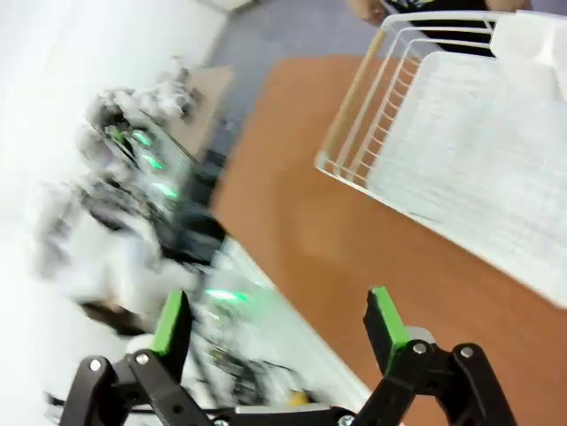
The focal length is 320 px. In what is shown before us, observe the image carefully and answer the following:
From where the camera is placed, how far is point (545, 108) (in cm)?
34.5

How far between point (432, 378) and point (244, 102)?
375.1 centimetres

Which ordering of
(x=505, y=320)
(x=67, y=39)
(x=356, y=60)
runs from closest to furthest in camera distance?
1. (x=505, y=320)
2. (x=356, y=60)
3. (x=67, y=39)

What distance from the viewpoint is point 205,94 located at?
2.226 m

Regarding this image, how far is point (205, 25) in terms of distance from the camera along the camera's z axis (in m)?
4.522

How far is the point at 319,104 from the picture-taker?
798 mm

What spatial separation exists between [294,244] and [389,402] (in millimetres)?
646

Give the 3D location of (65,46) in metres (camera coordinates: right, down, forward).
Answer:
(-3.299, -2.594, 3.516)

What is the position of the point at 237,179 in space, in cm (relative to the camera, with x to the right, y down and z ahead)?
(-15.2, -13.0, 105.2)

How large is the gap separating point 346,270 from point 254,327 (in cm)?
45.4

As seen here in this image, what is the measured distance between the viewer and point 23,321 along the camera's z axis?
9.656 feet

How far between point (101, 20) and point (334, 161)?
501.1 centimetres

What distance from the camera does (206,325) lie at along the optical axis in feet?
3.757

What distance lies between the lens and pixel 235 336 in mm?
999

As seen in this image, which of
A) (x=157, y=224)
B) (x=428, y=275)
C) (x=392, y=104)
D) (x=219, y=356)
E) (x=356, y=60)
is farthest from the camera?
(x=157, y=224)

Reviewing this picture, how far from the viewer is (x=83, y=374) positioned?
10.3 centimetres

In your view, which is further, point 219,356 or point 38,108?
point 38,108

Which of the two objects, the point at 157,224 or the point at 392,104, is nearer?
the point at 392,104

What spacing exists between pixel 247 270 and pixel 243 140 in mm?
446

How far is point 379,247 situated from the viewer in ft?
1.819

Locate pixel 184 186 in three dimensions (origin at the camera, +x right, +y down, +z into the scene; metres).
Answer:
(-0.623, -0.201, 1.948)

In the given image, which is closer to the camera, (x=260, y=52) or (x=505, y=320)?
(x=505, y=320)

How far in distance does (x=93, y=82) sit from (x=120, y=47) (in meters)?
0.675
